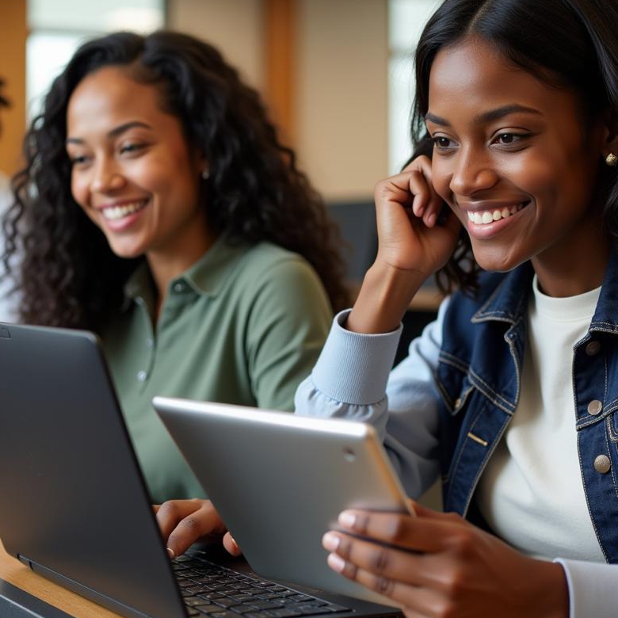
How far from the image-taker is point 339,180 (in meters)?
8.54

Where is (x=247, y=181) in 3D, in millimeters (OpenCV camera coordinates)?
(-97, -203, 1843)

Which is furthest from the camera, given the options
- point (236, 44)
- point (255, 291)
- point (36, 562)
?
point (236, 44)

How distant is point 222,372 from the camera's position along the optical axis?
5.54 feet

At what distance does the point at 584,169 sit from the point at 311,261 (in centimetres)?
83

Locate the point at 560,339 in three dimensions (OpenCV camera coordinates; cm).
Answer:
(26, 3, 121)

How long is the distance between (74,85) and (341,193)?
6635 mm

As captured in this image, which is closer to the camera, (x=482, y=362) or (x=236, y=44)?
(x=482, y=362)

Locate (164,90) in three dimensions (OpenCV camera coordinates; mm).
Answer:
(-229, -345, 1837)

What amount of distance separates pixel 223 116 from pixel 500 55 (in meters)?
0.80

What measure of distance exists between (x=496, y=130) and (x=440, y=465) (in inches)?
16.6

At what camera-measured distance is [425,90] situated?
1.24m

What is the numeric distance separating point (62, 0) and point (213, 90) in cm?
613

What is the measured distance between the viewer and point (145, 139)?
1793mm

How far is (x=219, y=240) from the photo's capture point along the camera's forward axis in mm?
1821

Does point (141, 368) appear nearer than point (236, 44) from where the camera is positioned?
Yes

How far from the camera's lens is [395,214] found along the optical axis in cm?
131

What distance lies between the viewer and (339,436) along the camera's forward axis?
0.76 meters

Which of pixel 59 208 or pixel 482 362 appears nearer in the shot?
pixel 482 362

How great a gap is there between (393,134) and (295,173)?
22.8ft

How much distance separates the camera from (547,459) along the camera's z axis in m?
1.17

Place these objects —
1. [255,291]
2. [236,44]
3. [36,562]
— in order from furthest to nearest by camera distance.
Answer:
[236,44], [255,291], [36,562]

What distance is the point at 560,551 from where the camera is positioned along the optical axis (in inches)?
45.5
